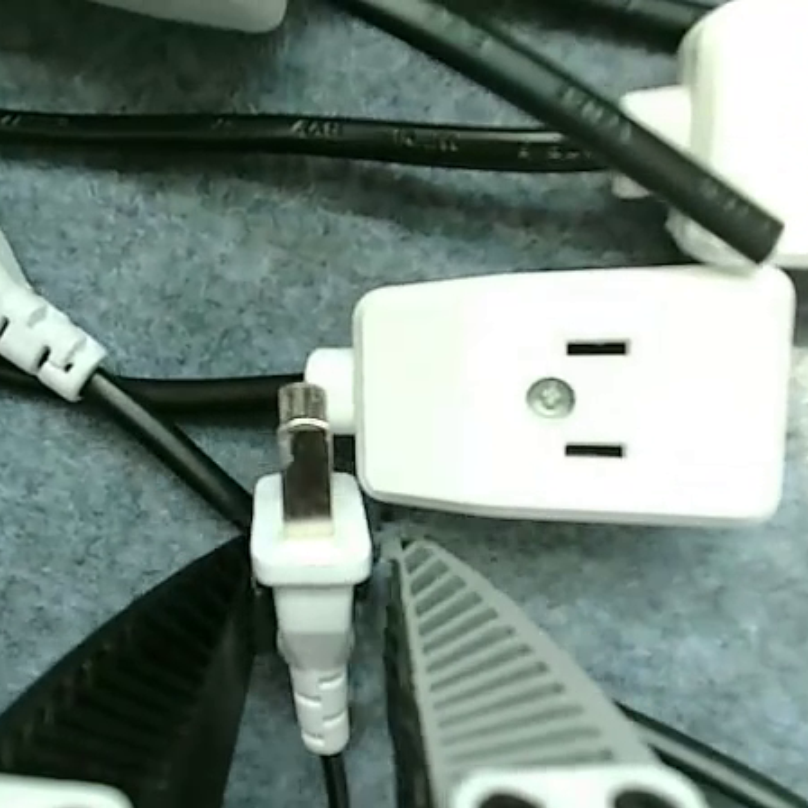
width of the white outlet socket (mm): 30
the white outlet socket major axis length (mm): 54
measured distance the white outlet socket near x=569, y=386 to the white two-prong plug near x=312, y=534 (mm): 38
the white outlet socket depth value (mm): 98
